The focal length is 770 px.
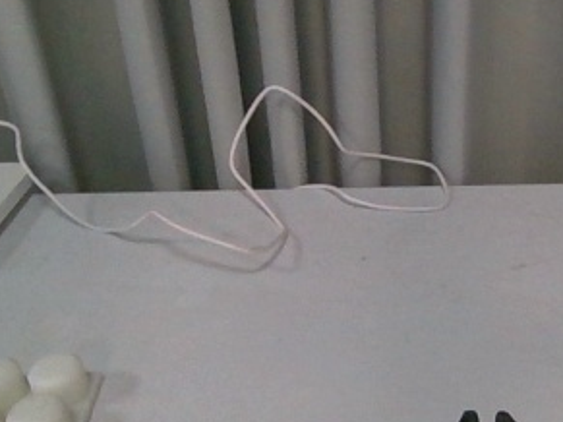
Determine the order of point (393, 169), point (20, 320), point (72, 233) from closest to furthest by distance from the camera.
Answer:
1. point (20, 320)
2. point (72, 233)
3. point (393, 169)

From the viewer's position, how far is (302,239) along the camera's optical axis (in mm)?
548

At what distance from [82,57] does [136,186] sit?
0.383 feet

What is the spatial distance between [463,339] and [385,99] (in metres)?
0.249

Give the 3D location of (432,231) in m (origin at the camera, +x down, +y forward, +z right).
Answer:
(0.015, 0.541, 0.108)

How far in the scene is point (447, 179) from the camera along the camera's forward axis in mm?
625

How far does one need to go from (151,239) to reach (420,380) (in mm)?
243

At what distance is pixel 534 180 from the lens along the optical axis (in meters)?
0.644

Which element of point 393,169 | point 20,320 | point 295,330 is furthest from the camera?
point 393,169

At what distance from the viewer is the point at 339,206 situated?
58.5cm

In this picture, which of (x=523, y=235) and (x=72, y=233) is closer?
(x=523, y=235)

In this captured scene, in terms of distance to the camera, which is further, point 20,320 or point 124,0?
point 124,0

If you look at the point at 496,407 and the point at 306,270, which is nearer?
the point at 496,407

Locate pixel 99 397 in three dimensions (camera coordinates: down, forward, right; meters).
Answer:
(0.099, 0.418, -0.094)

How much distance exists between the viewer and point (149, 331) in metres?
0.467

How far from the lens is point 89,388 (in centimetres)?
42.1

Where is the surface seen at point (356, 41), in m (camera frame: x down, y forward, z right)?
(-0.125, 0.579, 0.057)

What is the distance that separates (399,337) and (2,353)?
226 millimetres

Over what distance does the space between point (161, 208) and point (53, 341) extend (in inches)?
6.55

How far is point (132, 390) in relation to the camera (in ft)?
1.381

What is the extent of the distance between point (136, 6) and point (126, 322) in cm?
25.1

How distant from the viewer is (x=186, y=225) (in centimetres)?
58.0

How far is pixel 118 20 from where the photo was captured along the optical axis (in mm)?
617
